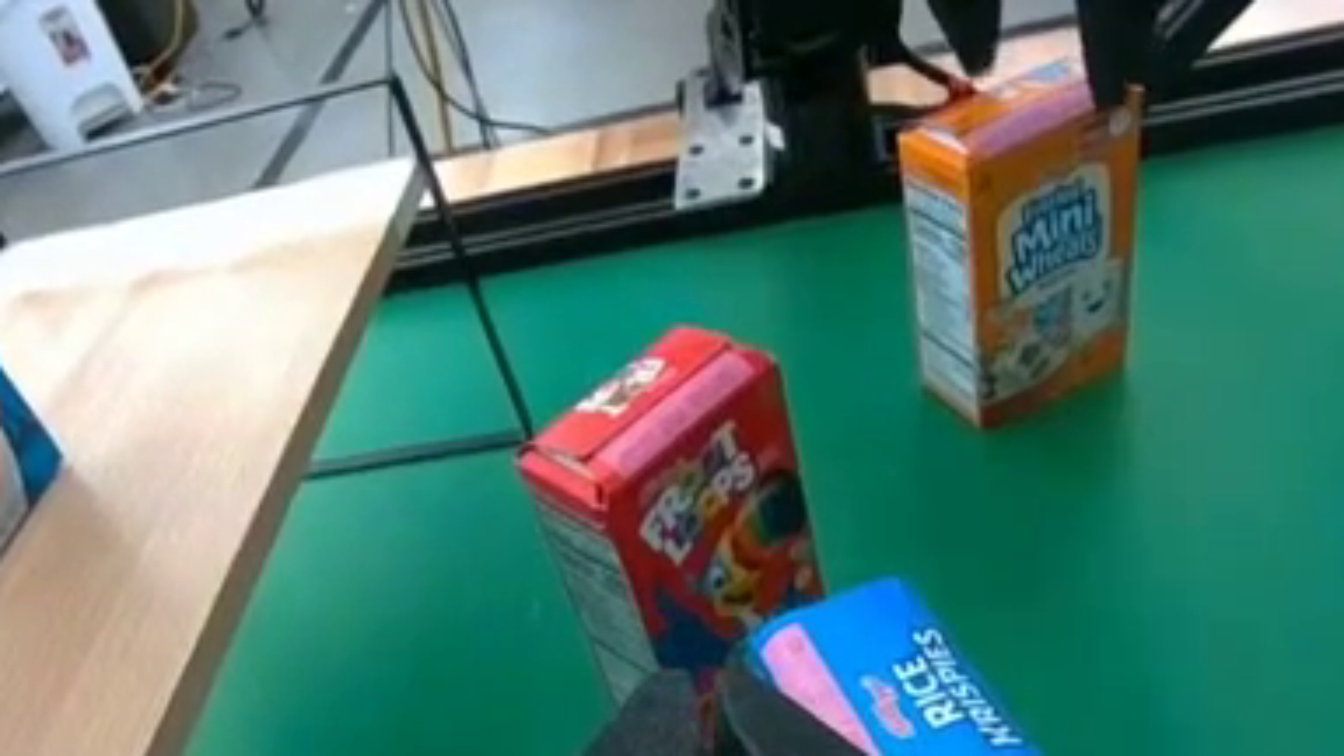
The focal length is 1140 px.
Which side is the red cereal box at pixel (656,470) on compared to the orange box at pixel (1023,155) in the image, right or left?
left
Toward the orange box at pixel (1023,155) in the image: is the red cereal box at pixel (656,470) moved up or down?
up
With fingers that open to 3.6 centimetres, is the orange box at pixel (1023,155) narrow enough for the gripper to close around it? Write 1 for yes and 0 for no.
0
